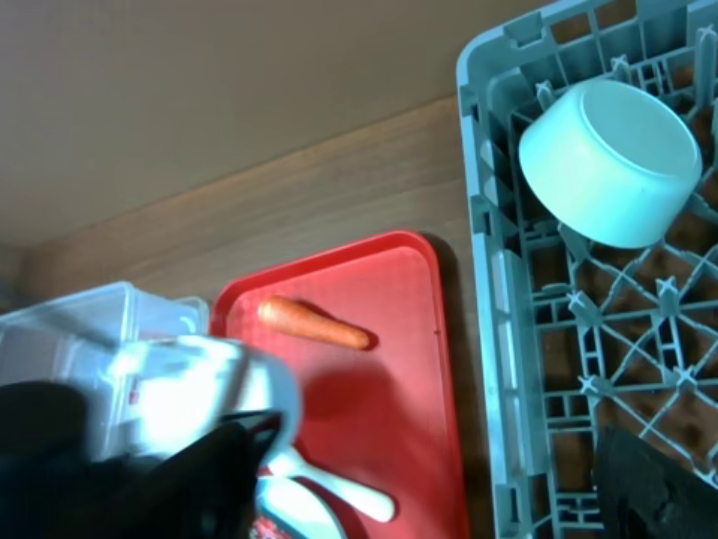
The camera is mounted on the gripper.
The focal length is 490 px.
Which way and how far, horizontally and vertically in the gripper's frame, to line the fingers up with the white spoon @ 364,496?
It's 5.1 centimeters left and 28.5 centimeters down.
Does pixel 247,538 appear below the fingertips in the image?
Yes.
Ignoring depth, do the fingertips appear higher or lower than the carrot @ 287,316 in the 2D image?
The fingertips are lower in the 2D image.
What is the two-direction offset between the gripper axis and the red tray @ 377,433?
Shift 4.1 centimeters left and 24.8 centimeters down.
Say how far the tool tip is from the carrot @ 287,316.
Estimated at 41.2 centimeters.
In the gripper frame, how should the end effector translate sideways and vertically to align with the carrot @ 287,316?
Go 13.6 centimeters left and 17.4 centimeters down.
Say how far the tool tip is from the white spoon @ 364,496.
Estimated at 37.0 centimeters.
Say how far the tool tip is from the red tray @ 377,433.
Estimated at 36.7 centimeters.
